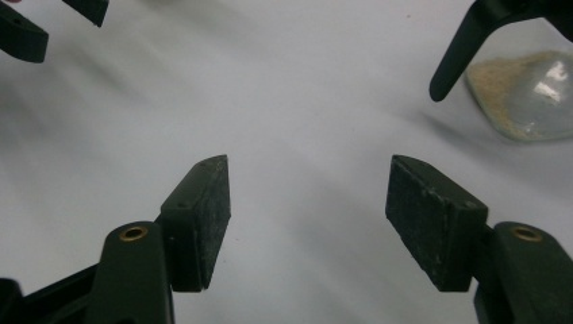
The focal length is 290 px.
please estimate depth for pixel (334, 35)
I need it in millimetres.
Somewhere near 241 millimetres.

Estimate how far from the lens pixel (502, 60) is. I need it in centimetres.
That's 20.5 centimetres.

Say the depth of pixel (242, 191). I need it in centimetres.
Depth: 18.0 centimetres.

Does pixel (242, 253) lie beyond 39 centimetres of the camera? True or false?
False

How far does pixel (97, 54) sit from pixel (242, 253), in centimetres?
I'd say 23.9 centimetres.

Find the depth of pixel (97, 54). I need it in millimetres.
Roughly 270 millimetres.

